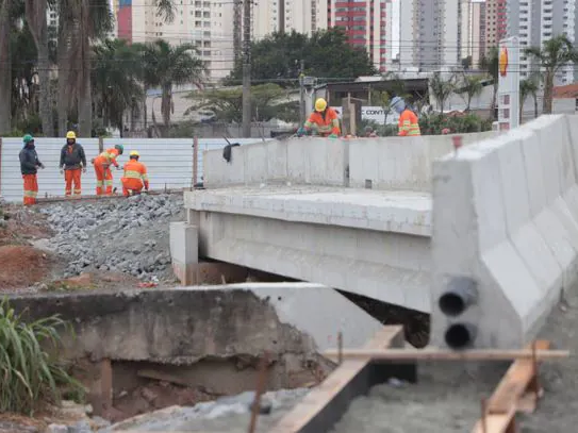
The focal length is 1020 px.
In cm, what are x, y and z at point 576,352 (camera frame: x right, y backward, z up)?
(195, -694, -93)

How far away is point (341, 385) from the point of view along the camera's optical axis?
5.86 meters

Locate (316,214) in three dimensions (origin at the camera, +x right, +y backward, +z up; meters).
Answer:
(0.31, -11.50, 0.02)

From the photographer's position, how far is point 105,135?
56226mm

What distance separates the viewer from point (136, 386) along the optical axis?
9858 millimetres

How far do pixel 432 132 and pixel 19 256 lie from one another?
33.7 metres

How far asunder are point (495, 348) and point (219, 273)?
28.7 ft

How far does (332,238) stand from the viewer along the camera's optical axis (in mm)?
11522

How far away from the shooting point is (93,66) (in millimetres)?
59834

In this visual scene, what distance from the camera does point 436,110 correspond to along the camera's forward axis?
66.7 m

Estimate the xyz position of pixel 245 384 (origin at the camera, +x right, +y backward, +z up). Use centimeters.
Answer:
(-42, -978, -162)

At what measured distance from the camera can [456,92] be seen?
66.8 meters

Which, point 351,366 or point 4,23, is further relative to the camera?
point 4,23

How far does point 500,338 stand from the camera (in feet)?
20.6

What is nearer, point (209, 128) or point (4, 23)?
point (4, 23)

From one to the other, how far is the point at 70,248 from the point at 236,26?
37959 millimetres

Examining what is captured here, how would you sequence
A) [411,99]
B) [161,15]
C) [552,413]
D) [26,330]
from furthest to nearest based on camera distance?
[411,99]
[161,15]
[26,330]
[552,413]

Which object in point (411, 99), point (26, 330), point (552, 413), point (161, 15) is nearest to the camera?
point (552, 413)

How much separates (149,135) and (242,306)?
6654 cm

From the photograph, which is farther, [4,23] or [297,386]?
[4,23]

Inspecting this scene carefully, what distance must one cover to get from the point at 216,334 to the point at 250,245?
3.90 meters

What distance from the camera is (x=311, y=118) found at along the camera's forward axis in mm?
19288

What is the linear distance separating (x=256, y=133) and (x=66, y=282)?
179ft
